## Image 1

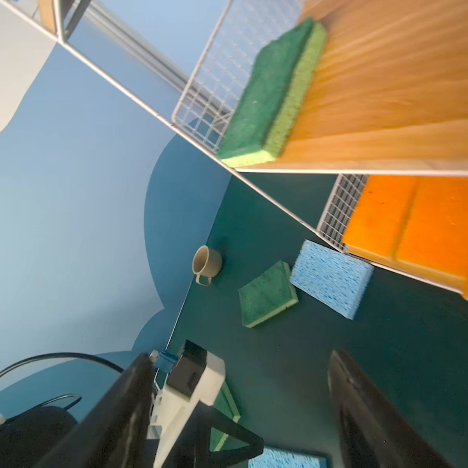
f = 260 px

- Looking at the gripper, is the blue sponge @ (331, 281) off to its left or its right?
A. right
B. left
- A. right
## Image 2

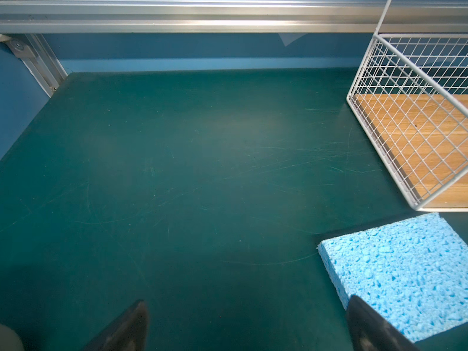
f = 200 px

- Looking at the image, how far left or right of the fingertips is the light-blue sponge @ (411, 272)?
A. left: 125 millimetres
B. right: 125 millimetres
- B. right: 125 millimetres
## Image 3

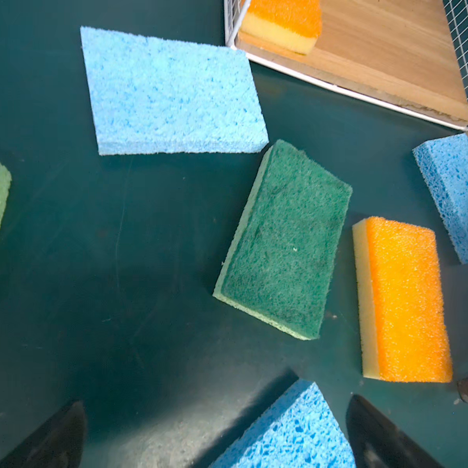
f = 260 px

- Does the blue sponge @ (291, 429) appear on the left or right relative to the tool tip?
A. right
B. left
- A. right
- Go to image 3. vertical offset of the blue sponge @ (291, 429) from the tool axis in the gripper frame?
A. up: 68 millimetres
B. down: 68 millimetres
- B. down: 68 millimetres
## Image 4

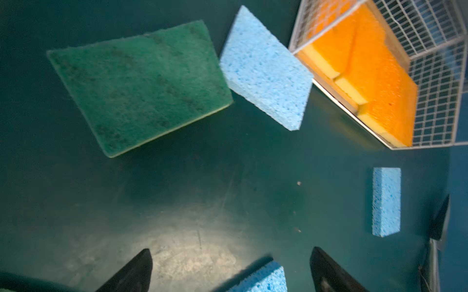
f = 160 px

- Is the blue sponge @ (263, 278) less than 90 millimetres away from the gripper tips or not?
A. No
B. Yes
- A. No
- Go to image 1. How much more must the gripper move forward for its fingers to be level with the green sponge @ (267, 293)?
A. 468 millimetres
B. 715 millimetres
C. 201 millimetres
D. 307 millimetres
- D. 307 millimetres
